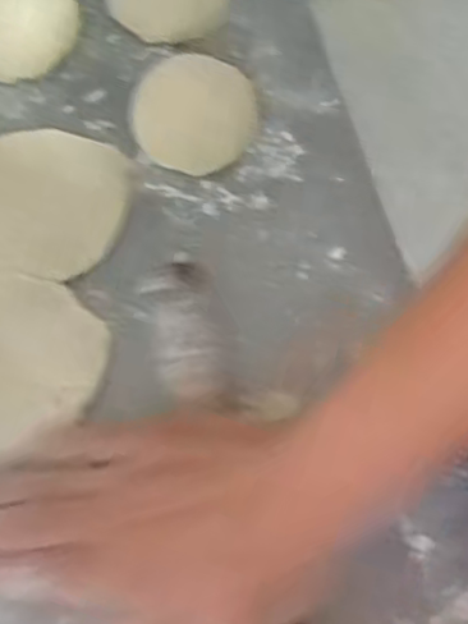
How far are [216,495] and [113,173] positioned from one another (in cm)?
19.4

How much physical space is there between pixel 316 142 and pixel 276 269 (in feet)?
0.256

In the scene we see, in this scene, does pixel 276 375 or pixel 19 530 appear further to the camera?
pixel 276 375

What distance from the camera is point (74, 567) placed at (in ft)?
1.160

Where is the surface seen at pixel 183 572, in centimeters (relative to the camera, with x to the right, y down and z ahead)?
(-1.9, 9.8, 33.8)

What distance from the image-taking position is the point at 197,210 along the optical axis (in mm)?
454

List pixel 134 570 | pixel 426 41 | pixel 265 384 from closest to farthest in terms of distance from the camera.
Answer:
1. pixel 134 570
2. pixel 265 384
3. pixel 426 41

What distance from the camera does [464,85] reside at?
142.3 cm

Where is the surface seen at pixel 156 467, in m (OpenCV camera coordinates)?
(-0.031, 0.063, 0.361)

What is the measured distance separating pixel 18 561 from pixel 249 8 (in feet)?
1.051

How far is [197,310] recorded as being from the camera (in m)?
0.409

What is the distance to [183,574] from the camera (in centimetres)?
33.8

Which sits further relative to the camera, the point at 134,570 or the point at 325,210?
the point at 325,210

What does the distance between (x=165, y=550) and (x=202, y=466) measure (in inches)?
1.34

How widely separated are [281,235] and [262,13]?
0.144 metres

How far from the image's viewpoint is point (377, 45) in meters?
1.399

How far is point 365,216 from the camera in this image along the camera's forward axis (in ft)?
1.485

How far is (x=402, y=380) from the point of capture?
1.043 feet

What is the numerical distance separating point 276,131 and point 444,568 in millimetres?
239

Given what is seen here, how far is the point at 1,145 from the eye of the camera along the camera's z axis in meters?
0.464

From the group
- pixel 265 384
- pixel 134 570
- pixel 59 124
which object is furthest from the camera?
pixel 59 124

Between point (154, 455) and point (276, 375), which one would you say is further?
point (276, 375)

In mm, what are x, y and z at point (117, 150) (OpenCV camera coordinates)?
(-64, -88, 468)
